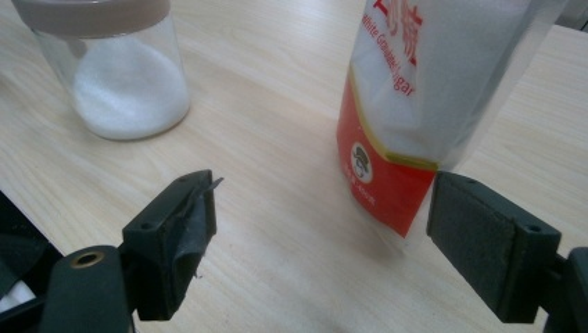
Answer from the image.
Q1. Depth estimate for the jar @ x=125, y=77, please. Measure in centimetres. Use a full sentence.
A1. Along the camera's viewing axis, the jar @ x=125, y=77 is 18.3 cm out.

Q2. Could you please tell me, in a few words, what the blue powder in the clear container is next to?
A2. The powder is white, not blue; a bag

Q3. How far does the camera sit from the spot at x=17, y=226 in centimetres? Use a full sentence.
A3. The distance from the camera to the spot at x=17, y=226 is 17.8 cm.

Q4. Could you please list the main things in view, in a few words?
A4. A jar, a bag, gripper fingers, a tabletop

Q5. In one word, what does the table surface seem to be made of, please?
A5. Wood

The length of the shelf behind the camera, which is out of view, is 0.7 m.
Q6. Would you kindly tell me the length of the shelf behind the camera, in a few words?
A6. 0.7 m

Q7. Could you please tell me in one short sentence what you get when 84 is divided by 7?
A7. Dividing 84 by 7 gives 12.

